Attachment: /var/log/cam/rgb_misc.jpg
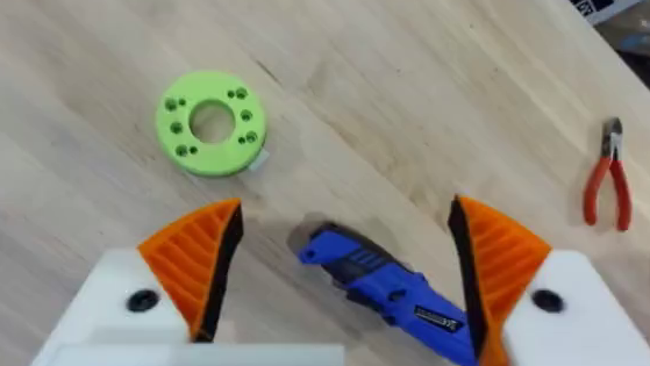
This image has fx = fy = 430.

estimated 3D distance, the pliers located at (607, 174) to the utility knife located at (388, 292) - 31.5 cm
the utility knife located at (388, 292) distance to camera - 36.8 cm
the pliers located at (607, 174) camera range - 48.6 cm
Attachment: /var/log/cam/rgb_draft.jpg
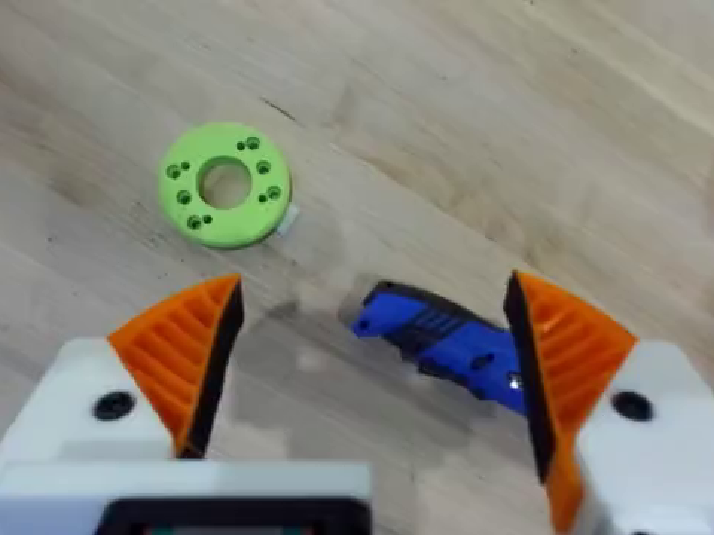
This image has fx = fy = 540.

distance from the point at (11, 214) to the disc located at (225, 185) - 14.5 cm
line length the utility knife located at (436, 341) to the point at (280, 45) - 25.0 cm
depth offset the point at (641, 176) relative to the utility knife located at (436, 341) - 7.6 cm
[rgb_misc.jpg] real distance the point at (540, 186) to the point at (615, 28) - 134.8 cm
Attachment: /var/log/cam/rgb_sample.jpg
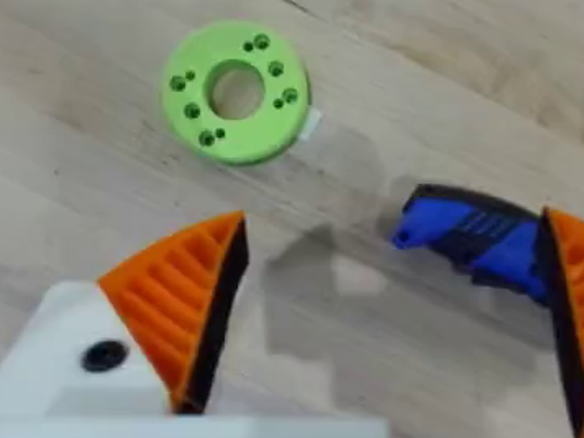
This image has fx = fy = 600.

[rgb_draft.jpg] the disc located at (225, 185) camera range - 39.4 cm
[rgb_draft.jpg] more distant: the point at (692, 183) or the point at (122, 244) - The point at (692, 183)
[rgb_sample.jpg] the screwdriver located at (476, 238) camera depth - 34.3 cm
